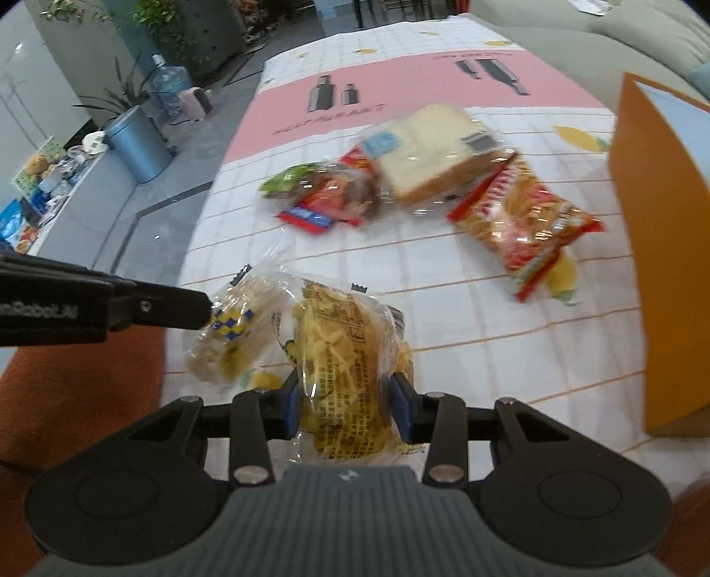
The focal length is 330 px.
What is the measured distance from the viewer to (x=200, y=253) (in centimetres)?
34.1

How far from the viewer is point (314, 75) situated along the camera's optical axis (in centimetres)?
56.9

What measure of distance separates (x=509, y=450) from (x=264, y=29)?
520.3 cm

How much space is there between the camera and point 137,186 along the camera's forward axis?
150.3cm

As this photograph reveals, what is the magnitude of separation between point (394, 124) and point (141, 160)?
165.9cm

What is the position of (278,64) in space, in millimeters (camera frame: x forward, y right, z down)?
(724, -197, -643)

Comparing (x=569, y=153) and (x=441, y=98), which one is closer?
(x=569, y=153)

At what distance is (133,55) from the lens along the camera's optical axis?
5.014ft

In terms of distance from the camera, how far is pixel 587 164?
0.272 metres

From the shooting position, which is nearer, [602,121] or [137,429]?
[137,429]

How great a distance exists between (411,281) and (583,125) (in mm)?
341

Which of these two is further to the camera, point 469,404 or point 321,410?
point 469,404

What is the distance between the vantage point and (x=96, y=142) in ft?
3.990

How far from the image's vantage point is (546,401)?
0.578 ft

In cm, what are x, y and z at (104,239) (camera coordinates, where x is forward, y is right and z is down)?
(130.0, -122.3, -30.2)

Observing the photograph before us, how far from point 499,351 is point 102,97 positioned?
2.337 m

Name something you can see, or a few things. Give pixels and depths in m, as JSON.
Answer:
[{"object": "yellow snack pack", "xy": [346, 355], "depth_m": 0.128}]

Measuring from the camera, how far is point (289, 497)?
4.9 centimetres
